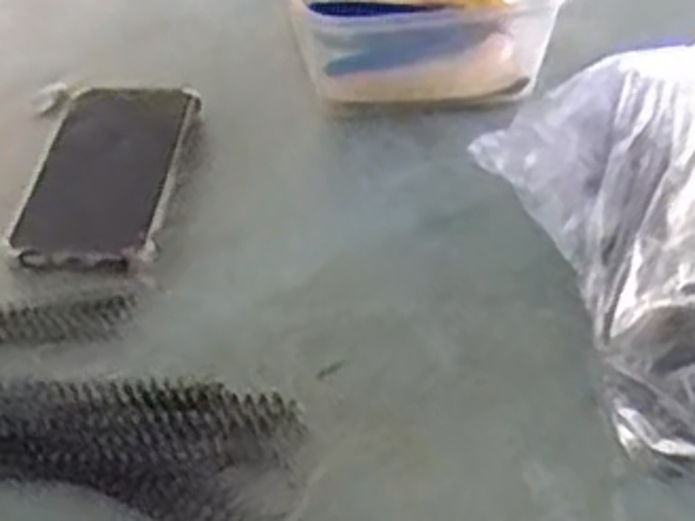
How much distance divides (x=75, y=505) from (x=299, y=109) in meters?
0.36

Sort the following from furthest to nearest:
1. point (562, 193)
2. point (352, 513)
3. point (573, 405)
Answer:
point (562, 193)
point (573, 405)
point (352, 513)

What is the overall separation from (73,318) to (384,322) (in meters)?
0.16

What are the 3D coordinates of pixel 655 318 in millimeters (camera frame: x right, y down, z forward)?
(135, 26, 593)

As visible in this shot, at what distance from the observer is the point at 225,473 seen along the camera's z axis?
56.9cm

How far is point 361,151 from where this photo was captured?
2.642ft

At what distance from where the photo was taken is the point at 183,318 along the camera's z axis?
658 mm

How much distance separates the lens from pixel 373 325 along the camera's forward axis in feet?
2.17

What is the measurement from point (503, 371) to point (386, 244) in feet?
0.43

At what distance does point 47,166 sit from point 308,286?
0.611ft

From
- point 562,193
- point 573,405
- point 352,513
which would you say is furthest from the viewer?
point 562,193

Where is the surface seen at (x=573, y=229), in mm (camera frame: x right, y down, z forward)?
(115, -15, 693)

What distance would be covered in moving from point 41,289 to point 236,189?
14.2 centimetres

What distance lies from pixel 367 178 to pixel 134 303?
0.592 feet

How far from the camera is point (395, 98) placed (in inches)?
32.55

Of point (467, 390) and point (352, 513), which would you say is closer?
point (352, 513)

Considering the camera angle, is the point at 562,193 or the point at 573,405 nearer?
the point at 573,405

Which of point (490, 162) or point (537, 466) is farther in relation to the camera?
point (490, 162)

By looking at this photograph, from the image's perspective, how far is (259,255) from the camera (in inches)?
28.10

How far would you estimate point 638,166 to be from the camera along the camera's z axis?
26.63 inches

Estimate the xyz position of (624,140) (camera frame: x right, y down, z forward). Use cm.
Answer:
(14.1, -6.1, 70.0)

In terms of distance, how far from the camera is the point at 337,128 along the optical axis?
32.24 inches

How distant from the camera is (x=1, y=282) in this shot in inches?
27.27
